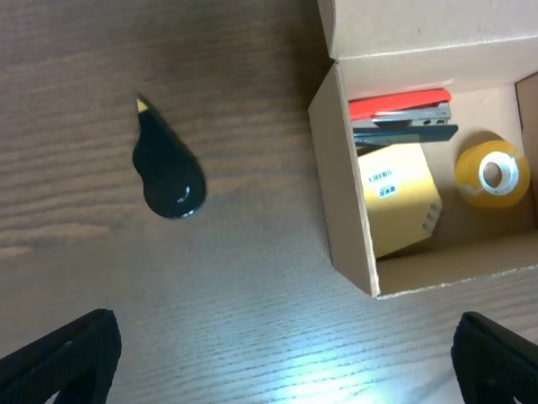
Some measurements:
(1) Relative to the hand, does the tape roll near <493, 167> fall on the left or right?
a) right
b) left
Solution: a
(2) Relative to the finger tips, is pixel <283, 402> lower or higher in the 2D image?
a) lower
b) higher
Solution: a
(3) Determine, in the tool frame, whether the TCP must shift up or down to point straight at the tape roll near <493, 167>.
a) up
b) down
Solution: b
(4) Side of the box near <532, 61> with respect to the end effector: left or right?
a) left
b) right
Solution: b
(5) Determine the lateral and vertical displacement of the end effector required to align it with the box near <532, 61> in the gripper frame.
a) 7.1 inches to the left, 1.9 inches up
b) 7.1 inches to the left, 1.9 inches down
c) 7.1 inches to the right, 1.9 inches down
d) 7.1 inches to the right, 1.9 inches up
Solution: d
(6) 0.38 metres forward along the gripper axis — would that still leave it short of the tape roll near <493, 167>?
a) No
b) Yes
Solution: a
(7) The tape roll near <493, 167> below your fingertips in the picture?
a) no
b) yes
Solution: a
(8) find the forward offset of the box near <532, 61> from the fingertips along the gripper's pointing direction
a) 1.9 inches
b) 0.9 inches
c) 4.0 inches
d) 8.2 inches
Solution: d
